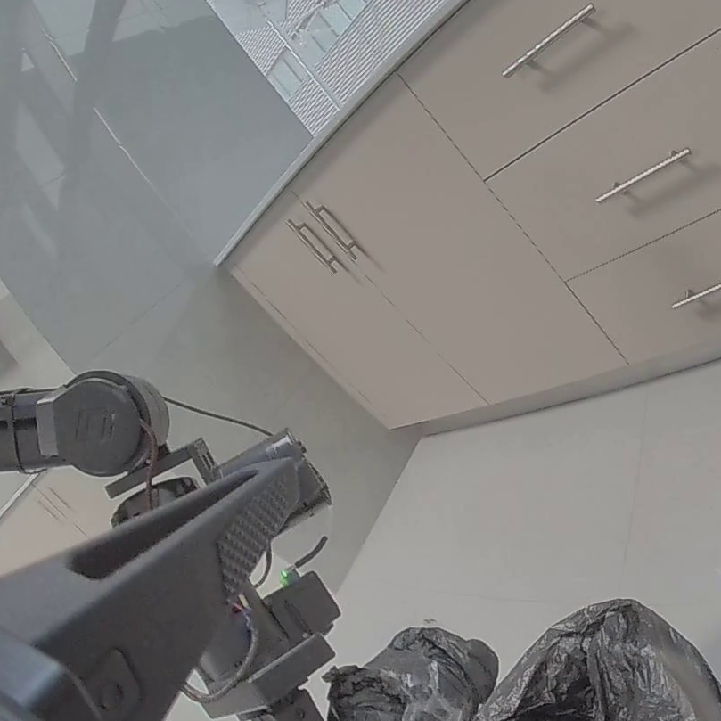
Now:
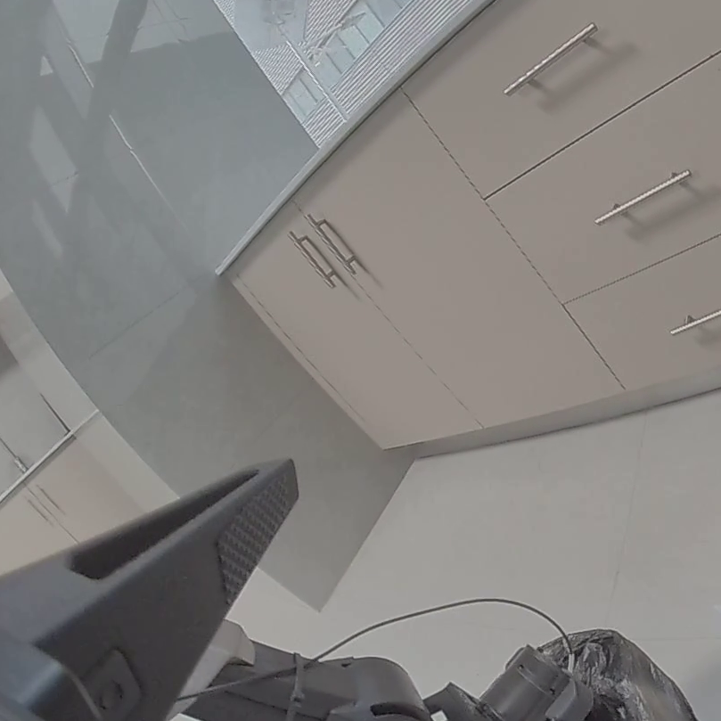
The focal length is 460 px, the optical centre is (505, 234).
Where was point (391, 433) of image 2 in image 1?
[397, 413]
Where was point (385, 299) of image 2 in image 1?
[387, 282]
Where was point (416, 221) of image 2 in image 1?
[416, 204]
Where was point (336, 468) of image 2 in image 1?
[344, 450]
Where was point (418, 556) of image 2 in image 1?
[430, 533]
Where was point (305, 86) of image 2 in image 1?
[288, 66]
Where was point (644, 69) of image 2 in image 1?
[643, 48]
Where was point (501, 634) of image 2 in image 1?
[522, 608]
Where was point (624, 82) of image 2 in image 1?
[623, 62]
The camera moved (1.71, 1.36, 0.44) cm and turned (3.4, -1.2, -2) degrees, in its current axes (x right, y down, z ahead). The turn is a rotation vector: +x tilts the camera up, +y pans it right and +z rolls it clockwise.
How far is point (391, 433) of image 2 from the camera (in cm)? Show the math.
Same point in image 1: (397, 413)
Lens distortion: too large to triangulate
Estimated depth: about 118.1 cm
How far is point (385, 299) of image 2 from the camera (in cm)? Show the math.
Same point in image 1: (387, 282)
Lens distortion: small
With the camera's turn undone = (387, 282) rotated by (-3.4, 1.2, 2) degrees = (394, 305)
Parallax in x = 394 - 385 = 9 px, too small to triangulate
Estimated depth: about 92.5 cm
